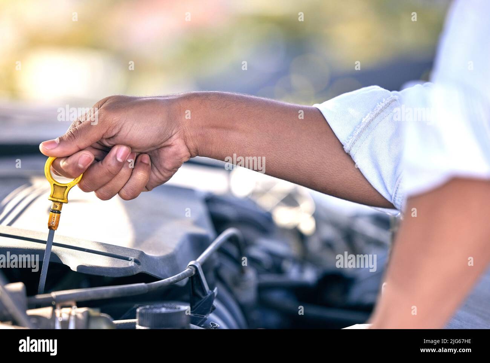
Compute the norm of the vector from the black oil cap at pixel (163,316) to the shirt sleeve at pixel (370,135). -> 290 millimeters.
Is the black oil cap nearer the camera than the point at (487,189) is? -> Nope.
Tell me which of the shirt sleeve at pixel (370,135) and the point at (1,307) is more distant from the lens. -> The shirt sleeve at pixel (370,135).
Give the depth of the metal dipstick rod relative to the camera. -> 750 millimeters.
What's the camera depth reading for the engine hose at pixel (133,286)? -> 705 millimeters.
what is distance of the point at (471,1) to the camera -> 602 millimeters.
